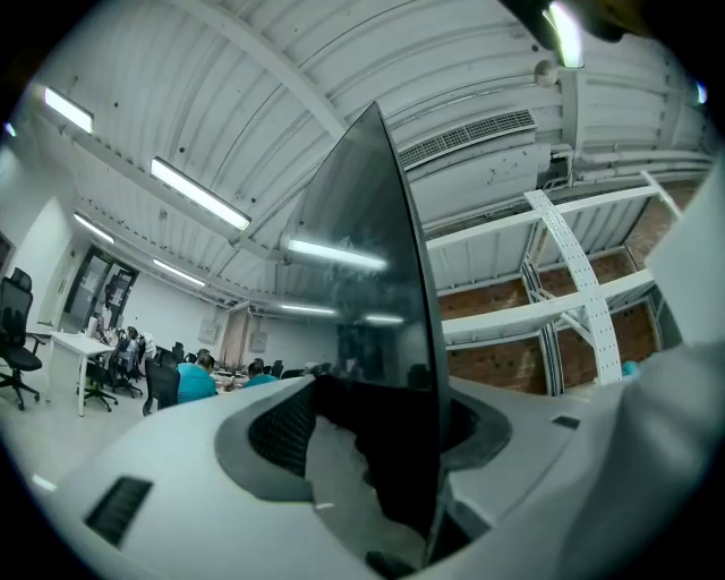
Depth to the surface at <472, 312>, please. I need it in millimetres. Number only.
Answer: 1099
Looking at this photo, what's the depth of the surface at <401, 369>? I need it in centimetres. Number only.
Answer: 7.8
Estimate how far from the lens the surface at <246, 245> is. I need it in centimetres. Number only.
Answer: 208.2
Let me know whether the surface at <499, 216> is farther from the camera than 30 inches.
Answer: Yes.
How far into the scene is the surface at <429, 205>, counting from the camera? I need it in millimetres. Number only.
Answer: 1304
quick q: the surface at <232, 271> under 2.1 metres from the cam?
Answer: No.
